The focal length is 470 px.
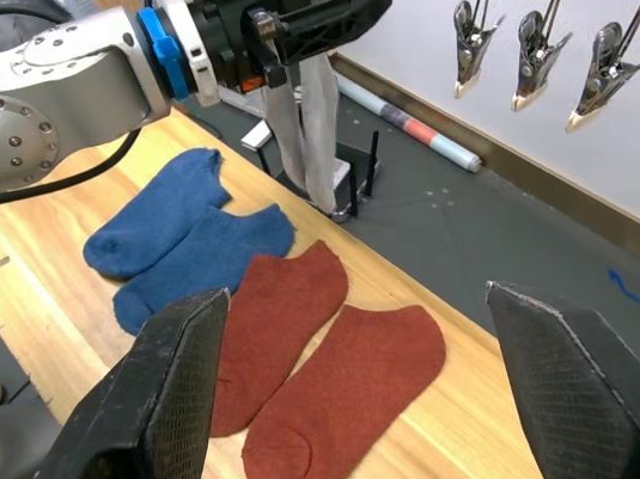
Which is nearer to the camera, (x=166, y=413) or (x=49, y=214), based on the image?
(x=166, y=413)

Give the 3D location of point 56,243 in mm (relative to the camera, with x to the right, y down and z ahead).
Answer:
(-276, 4, 484)

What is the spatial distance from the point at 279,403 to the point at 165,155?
316 mm

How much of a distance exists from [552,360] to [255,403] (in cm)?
32.3

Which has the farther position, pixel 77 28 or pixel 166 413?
pixel 77 28

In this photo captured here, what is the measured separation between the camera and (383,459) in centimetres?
34.6

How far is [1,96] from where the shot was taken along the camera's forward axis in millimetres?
210

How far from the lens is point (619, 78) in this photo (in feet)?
0.813

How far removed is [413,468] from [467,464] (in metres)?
0.040

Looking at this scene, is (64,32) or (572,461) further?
(64,32)

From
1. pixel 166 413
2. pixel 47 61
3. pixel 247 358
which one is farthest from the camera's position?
pixel 247 358

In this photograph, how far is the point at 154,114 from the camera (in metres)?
0.266

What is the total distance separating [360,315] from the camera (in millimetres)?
407

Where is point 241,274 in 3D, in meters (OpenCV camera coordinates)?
(-0.074, 0.033, 0.437)

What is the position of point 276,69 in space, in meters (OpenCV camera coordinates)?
(-0.023, -0.093, 0.257)

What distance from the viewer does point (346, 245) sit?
18.01 inches

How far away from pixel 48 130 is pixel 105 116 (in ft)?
0.096

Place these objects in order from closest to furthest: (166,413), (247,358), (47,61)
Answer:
1. (166,413)
2. (47,61)
3. (247,358)

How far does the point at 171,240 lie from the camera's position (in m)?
0.462

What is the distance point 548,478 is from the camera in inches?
3.05

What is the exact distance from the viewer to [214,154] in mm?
511

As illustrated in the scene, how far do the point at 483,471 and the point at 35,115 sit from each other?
14.25 inches

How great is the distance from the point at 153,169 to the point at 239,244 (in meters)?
0.151
